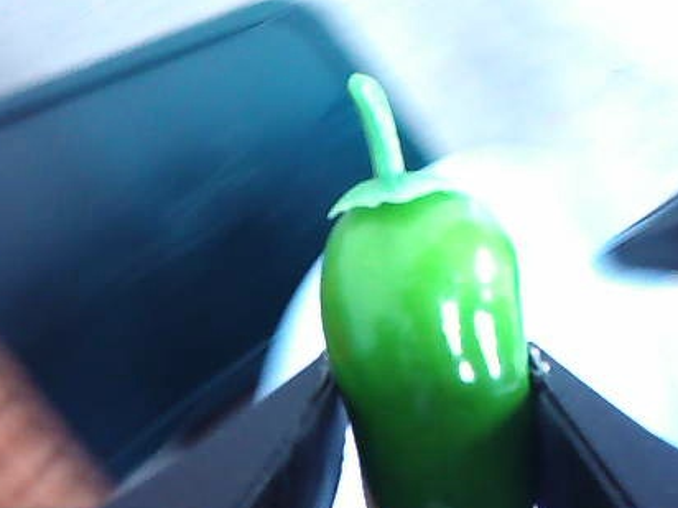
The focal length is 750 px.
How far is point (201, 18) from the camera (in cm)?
38.8
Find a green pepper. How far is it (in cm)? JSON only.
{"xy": [427, 347], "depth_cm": 10.1}
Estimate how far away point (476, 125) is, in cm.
45.3
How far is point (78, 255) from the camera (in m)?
0.311
